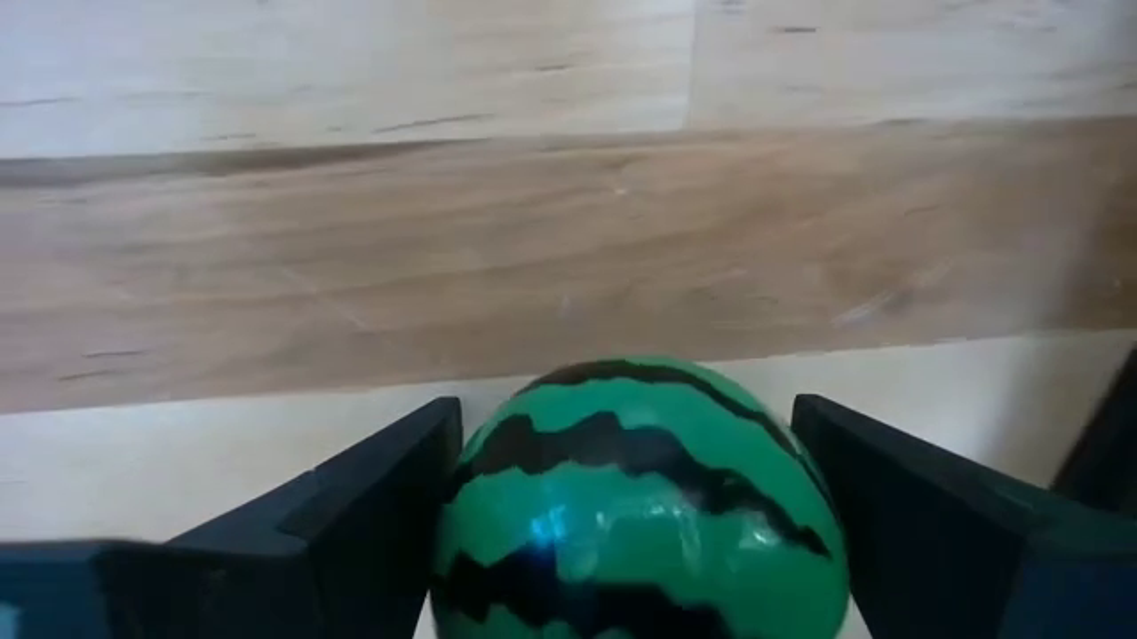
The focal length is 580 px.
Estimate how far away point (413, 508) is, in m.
0.08
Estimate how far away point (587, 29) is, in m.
0.08
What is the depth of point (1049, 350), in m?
0.12
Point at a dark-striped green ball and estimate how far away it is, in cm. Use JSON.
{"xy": [636, 524], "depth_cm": 6.5}
